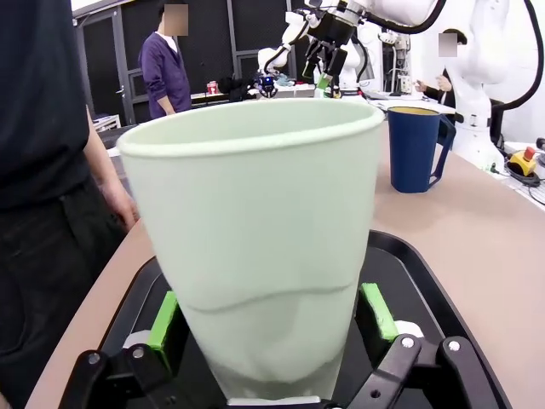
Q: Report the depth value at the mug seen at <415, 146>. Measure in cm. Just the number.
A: 38.0
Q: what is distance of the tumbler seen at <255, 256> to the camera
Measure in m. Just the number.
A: 0.074
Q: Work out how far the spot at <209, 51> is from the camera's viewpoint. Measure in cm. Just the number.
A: 400.0
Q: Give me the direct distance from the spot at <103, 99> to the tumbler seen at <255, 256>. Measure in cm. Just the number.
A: 528.3
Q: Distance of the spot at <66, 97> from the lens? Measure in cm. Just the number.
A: 27.5
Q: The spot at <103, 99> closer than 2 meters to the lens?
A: No.
